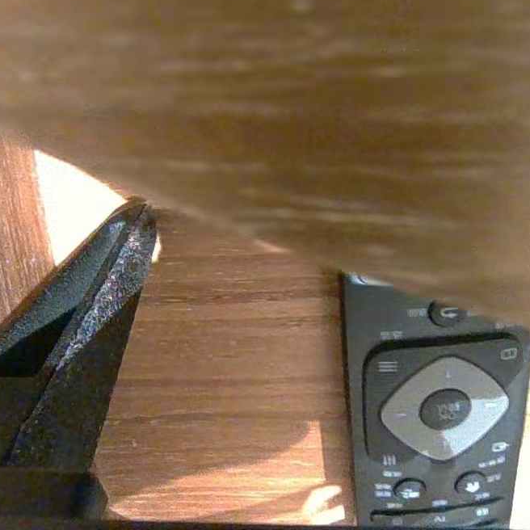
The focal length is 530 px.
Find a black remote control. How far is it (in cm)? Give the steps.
Pixel: (439, 367)
Endpoints: (349, 399), (525, 402)
Size in the image = sqrt((525 - 349)^2 + (402 - 399)^2) = 176 px
Real size: about 4.4 cm
Distance from the camera = focal length * real size / size in the image = 530 * 4.4 / 176 = 13.2 cm
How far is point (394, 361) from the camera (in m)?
0.128
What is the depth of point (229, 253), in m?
0.140
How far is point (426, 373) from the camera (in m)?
0.128
